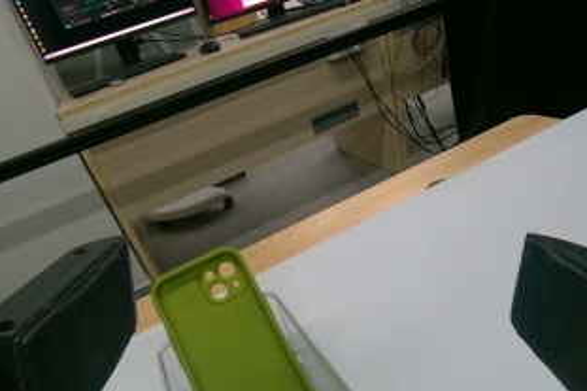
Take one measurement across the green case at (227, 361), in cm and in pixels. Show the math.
Physical size ≈ 7.5 cm
Edge pixels: (188, 380), (284, 336)
Size in pixels = √((284 - 188)² + (380 - 336)²) = 106 px
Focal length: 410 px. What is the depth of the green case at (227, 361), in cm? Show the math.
Distance from the camera = focal length × physical size / size in pixels = 410 × 7.5 / 106 = 29.0 cm
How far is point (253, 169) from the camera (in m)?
2.321
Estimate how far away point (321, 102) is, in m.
1.552
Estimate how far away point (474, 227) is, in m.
0.440
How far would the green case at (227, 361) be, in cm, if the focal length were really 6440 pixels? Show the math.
Distance from the camera = focal length × physical size / size in pixels = 6440 × 7.5 / 106 = 455.7 cm
